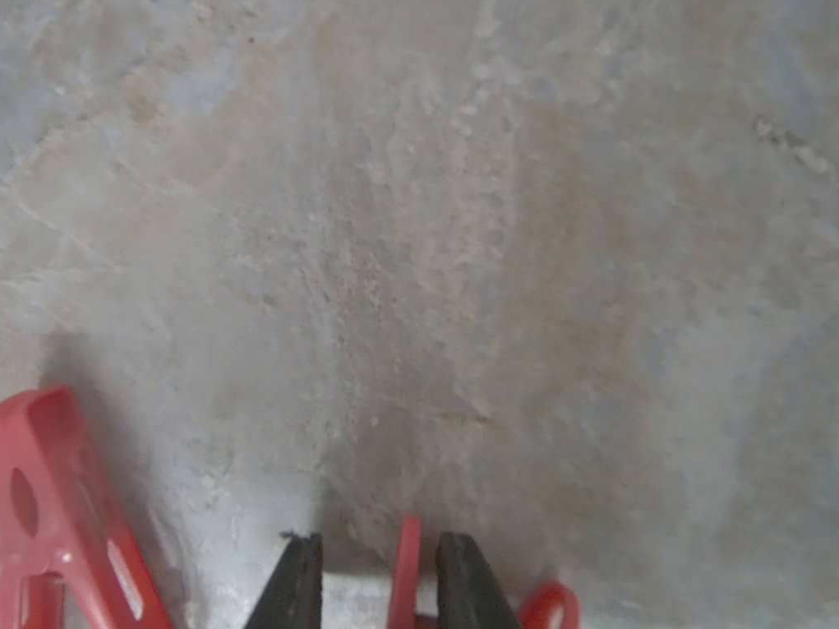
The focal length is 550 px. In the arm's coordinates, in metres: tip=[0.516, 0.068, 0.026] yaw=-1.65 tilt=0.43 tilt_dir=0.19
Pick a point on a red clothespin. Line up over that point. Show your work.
Red clothespin: pixel (407, 575)
Spot straight below the gripper: (382, 561)
Gap right in the picture ~ 0.005 m
Gap up in the picture ~ -0.001 m
Picture right, in the arm's axes = (cos(yaw), sin(yaw)) = (cos(-1.65), sin(-1.65)) = (-0.079, -0.997)
Picture up, in the arm's axes = (-sin(yaw), cos(yaw)) = (0.997, -0.079)
Move = gap right * picture right + gap up * picture up = 0.005 * (-0.079, -0.997) + (-0.001) * (0.997, -0.079) = (-0.001, -0.005) m
Goal = tip + move = (0.516, 0.068) + (-0.001, -0.005) = (0.515, 0.063) m
Distance to move = sqrt((-0.001)**2 + (-0.005)**2) = 0.005 m
Lined up before the move (within 0.02 m)? 0.005 < 0.02, so yes
